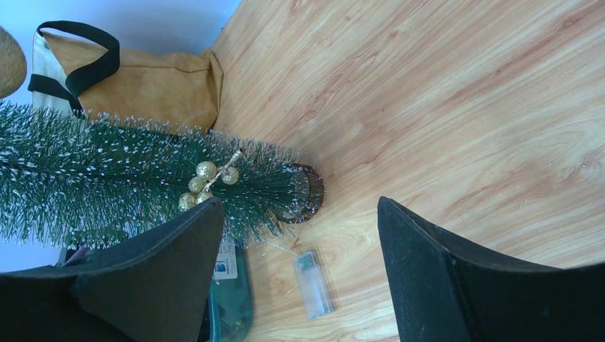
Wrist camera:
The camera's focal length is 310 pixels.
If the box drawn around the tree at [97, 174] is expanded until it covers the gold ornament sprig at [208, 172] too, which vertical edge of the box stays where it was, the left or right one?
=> Left.
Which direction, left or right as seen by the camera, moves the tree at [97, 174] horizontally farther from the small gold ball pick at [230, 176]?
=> Left.
